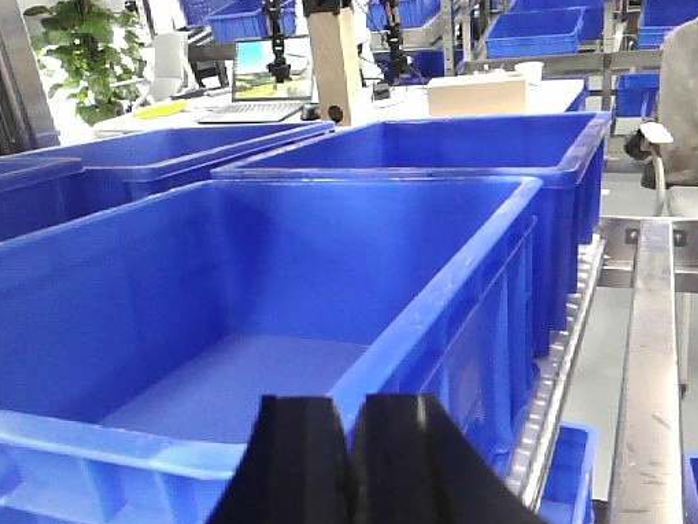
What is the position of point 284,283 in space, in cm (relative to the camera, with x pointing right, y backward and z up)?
(-6.1, -63.1, -2.0)

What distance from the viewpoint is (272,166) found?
76.7cm

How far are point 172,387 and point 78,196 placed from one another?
0.305 m

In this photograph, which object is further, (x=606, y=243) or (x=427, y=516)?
(x=606, y=243)

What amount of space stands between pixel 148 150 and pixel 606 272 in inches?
28.73

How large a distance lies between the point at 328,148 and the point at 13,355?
53.5 cm

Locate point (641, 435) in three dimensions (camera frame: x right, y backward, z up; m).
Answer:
(0.192, -0.448, -0.114)

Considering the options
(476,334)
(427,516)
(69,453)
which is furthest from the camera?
(476,334)

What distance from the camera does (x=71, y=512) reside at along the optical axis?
0.654 feet

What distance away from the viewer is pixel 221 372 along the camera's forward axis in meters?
0.579

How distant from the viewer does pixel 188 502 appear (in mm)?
186

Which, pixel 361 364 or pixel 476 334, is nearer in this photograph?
pixel 361 364

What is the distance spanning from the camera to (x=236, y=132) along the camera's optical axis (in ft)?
3.393

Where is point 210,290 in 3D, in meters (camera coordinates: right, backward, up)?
(-0.128, -0.623, -0.026)

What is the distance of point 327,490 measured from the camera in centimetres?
8.9

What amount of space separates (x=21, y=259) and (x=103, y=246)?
73 mm

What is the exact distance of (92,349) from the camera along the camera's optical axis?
19.46 inches

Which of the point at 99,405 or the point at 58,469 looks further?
the point at 99,405

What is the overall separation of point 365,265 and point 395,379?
1.191ft

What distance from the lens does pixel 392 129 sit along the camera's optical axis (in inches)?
39.91

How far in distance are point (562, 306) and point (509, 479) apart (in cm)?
23.7

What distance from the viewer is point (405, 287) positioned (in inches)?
23.30

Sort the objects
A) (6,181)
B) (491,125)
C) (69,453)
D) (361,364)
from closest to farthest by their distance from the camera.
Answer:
(69,453) < (361,364) < (6,181) < (491,125)
